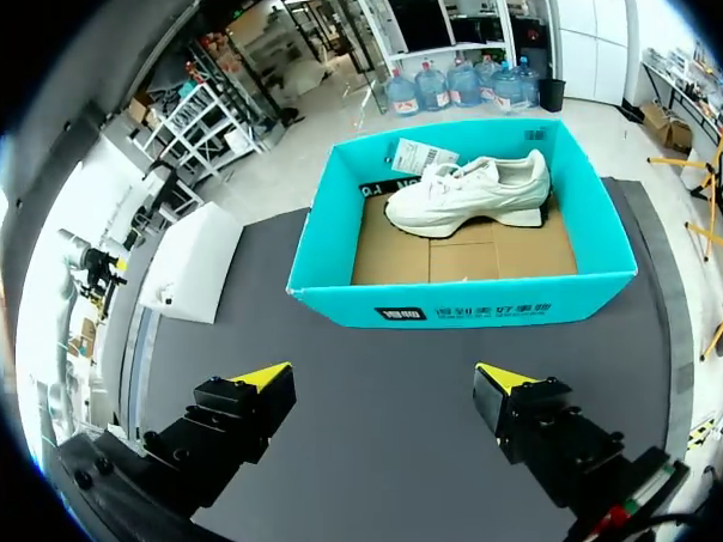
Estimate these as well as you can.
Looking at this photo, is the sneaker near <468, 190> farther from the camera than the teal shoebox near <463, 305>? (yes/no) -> yes
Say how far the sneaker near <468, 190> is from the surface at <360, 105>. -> 288.5 cm
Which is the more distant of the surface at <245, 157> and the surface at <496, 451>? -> the surface at <245, 157>
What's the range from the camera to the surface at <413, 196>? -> 39.9 cm
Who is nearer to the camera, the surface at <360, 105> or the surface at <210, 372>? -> the surface at <210, 372>
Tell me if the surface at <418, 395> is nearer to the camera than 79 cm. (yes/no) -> yes
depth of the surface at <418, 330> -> 37.0 cm
